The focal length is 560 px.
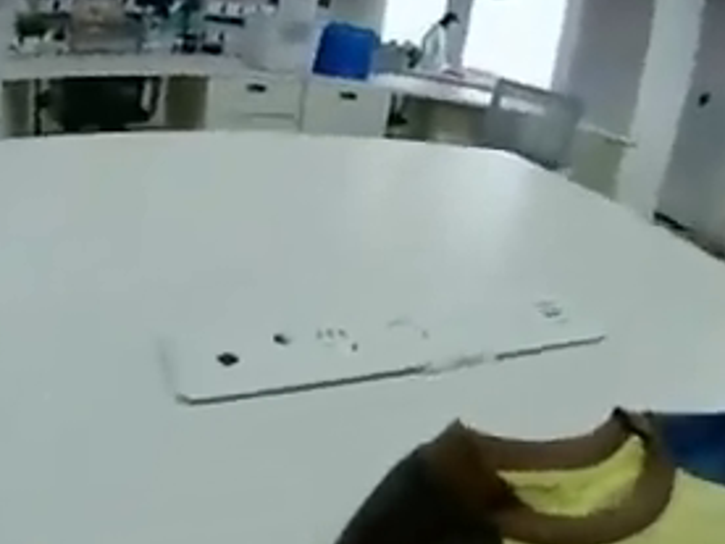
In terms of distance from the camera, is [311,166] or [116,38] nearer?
[311,166]

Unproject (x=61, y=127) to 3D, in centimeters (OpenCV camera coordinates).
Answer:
(-158.5, -82.2, 260.6)

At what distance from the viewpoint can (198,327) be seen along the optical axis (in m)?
0.297

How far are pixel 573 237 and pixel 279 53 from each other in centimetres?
190.9

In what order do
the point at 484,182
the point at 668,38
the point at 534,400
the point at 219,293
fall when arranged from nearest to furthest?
the point at 534,400 < the point at 219,293 < the point at 484,182 < the point at 668,38

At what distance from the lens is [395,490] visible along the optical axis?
0.597 feet

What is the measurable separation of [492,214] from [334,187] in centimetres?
17.9

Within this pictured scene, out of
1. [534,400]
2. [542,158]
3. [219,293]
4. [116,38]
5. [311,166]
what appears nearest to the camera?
[534,400]

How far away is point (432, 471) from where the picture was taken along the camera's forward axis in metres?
0.194

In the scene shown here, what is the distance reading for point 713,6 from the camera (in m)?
4.016

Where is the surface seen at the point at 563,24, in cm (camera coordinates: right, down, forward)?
(205.1, -255.1, 501.7)

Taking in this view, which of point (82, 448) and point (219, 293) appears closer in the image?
point (82, 448)

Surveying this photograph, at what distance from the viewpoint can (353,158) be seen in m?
0.761

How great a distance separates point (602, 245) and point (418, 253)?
27.1cm

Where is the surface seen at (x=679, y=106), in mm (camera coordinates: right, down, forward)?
(2657, -1459, 3995)

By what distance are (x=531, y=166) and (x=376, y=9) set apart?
679.6 cm

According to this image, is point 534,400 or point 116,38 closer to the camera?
point 534,400

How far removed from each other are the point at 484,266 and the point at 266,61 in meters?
2.001

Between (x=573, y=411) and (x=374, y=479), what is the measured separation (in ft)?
0.436

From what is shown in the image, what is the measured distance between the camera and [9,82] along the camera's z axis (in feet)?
5.520

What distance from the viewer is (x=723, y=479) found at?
235 millimetres

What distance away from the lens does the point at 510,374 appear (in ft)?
1.016

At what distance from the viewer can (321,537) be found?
0.182 metres
